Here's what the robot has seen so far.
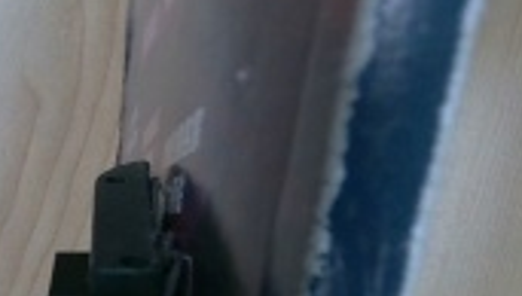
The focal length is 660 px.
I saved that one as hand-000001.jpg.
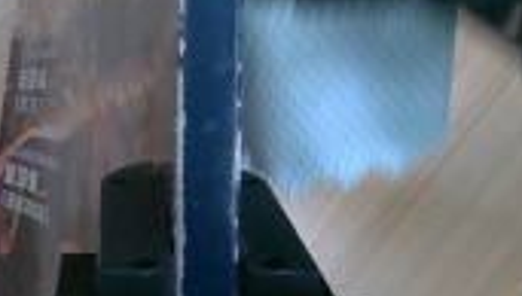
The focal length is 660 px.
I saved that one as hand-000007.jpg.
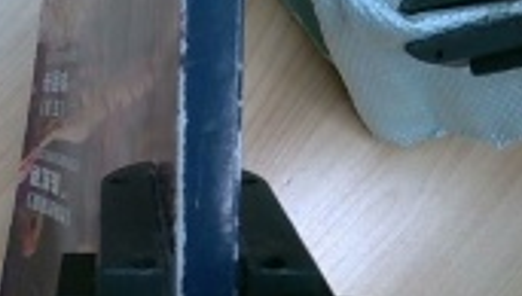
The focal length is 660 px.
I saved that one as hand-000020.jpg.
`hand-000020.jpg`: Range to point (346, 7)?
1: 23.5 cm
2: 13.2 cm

1

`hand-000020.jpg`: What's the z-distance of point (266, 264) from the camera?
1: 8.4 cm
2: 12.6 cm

1

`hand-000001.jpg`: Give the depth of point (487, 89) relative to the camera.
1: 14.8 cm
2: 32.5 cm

2

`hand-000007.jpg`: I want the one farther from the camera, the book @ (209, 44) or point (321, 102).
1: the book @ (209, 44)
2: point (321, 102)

2

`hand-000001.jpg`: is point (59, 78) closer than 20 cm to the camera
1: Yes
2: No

2

